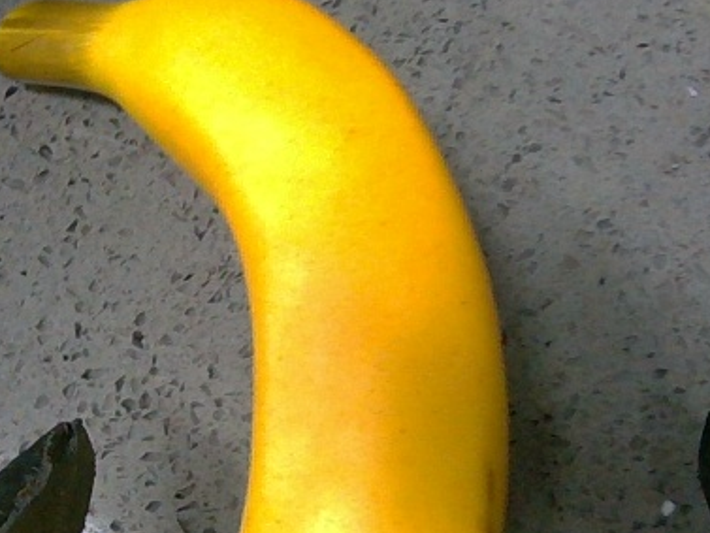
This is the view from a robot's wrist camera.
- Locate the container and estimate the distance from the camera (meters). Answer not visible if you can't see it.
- not visible
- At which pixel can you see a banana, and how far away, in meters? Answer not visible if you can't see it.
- [349, 338], 0.100 m
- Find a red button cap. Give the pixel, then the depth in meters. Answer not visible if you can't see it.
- not visible
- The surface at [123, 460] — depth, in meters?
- 0.132 m.
